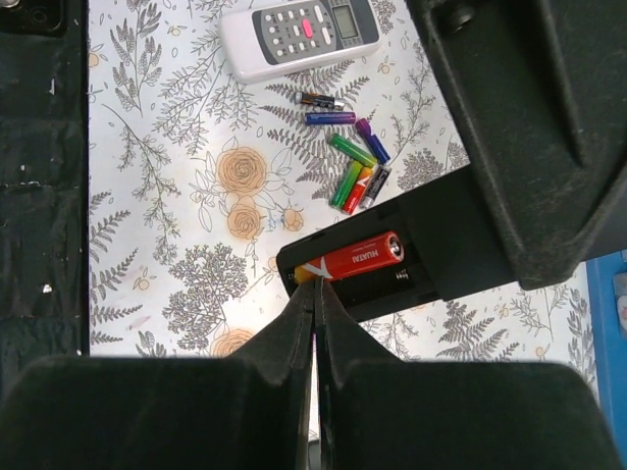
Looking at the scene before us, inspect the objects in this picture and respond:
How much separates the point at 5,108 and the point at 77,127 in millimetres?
48

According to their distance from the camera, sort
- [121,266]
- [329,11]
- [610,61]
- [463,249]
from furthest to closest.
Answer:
[329,11], [121,266], [463,249], [610,61]

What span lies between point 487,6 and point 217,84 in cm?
27.1

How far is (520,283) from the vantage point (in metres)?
0.110

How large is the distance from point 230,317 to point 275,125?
0.527ft

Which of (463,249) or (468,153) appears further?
(463,249)

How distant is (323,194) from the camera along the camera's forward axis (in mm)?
341

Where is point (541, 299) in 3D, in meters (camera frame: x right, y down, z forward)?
(0.225, 0.063, 0.388)

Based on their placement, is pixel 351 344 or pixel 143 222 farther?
pixel 143 222

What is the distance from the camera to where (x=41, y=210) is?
0.962ft

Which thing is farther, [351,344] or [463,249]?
[463,249]

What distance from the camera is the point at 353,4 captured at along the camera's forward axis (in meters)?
0.336

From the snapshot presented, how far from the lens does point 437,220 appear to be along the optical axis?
12.1cm

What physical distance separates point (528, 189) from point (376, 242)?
4.7 centimetres

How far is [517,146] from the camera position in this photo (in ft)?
0.323

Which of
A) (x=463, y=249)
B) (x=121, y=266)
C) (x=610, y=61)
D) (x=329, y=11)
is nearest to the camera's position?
(x=610, y=61)

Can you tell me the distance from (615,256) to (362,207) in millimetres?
271

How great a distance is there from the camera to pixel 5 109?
0.290 metres

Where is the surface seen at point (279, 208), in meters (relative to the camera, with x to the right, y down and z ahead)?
(-0.028, -0.022, 0.332)

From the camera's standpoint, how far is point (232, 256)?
1.055 ft

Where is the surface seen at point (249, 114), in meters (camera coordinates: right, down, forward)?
(-0.052, -0.098, 0.329)

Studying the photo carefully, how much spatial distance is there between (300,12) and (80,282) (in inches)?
10.70

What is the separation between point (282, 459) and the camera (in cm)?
6.2
